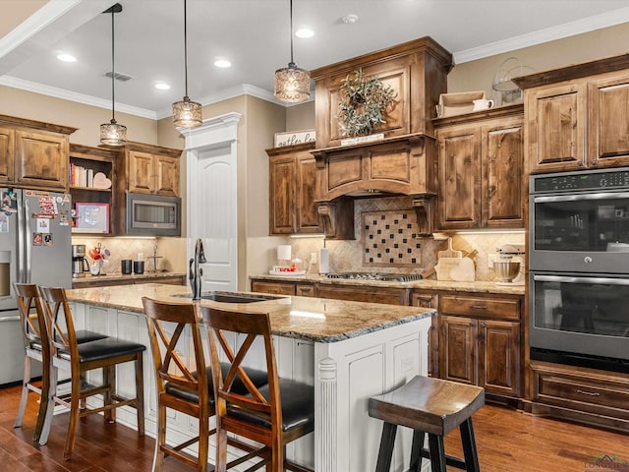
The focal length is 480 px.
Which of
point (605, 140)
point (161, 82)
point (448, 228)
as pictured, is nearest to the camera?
point (605, 140)

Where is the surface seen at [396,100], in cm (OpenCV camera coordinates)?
(76, -125, 446)

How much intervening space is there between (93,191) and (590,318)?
5322 mm

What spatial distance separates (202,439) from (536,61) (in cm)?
403

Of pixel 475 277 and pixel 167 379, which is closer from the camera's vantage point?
pixel 167 379

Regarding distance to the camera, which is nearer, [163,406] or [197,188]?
[163,406]

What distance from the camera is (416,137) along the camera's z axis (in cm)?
425

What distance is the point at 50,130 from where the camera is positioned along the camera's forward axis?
188 inches

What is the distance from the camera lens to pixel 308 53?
183 inches

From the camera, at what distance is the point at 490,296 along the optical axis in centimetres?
377

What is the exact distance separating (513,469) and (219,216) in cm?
424

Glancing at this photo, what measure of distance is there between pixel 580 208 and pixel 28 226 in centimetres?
464

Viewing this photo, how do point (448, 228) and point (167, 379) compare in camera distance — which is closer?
point (167, 379)

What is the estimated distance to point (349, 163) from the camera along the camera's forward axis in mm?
4746

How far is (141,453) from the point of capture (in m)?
2.89

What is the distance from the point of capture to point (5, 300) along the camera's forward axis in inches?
171

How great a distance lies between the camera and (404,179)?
441 cm

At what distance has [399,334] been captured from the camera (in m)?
2.36

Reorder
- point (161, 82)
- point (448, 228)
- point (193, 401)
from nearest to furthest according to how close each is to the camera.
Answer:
point (193, 401) < point (448, 228) < point (161, 82)

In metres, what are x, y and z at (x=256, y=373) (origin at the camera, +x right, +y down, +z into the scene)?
(-0.28, 0.67, 2.34)

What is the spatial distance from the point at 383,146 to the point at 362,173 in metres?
0.34

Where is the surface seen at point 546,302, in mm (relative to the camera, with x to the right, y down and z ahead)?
(1683, 480, 3484)

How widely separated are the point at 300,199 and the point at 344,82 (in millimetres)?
1399
